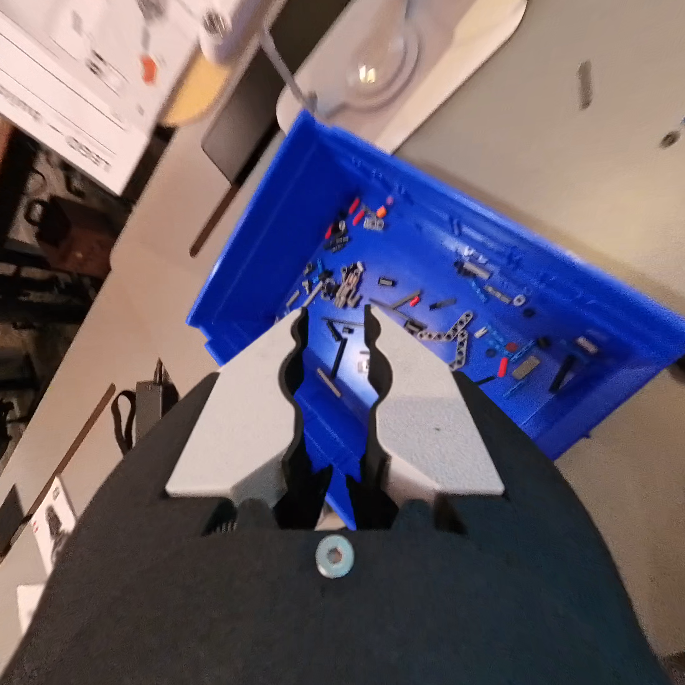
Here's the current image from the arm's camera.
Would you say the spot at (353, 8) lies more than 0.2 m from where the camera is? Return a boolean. true
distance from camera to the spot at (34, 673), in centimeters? 4.0 cm
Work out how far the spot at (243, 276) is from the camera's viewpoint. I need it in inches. 11.8 in
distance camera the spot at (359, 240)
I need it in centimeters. 32.3 cm
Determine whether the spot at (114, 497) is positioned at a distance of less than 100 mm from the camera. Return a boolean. true
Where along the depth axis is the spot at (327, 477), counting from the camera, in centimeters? 12.1 cm
